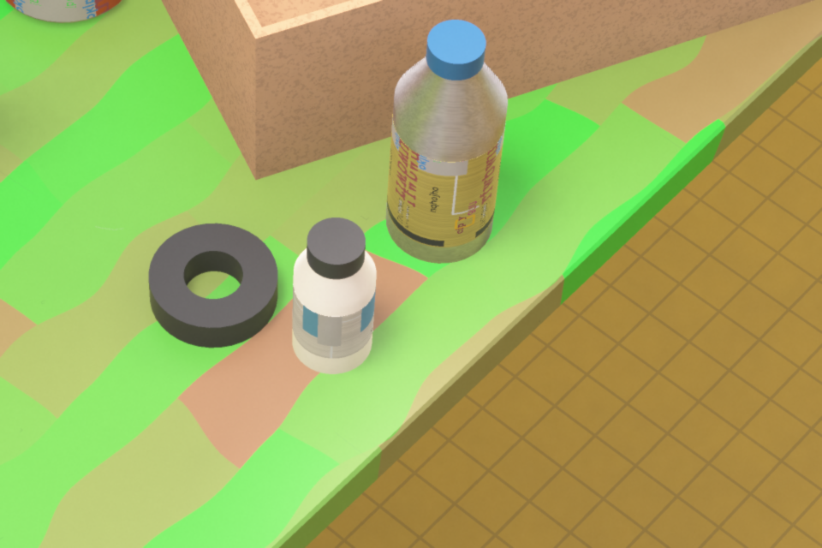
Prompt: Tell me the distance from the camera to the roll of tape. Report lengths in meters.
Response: Approximately 1.33 m.

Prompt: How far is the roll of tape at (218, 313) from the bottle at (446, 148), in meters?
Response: Approximately 0.15 m.

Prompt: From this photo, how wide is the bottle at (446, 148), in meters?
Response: Approximately 0.06 m.

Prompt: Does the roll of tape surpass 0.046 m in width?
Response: Yes.

